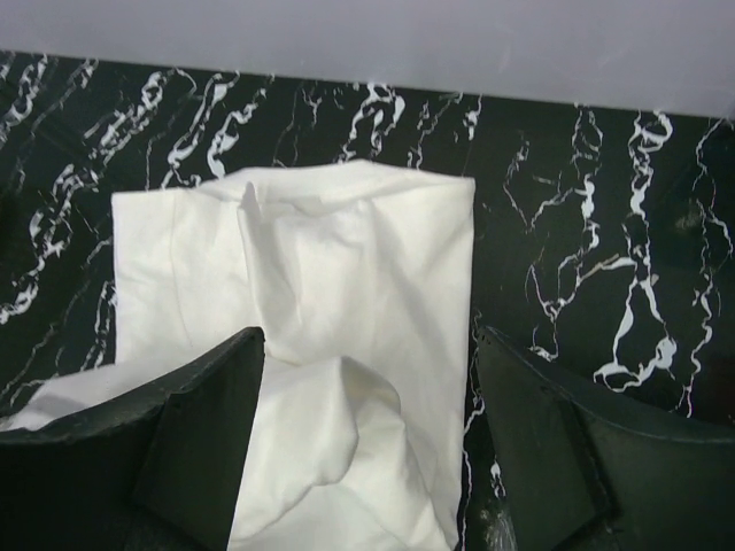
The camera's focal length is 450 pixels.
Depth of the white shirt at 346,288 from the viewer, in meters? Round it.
0.31m
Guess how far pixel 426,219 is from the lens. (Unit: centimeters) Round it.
32cm
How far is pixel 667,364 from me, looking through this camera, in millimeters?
281mm
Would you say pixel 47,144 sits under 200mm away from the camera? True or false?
False
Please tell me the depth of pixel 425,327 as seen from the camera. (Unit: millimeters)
308mm
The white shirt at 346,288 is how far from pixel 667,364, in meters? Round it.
0.21m
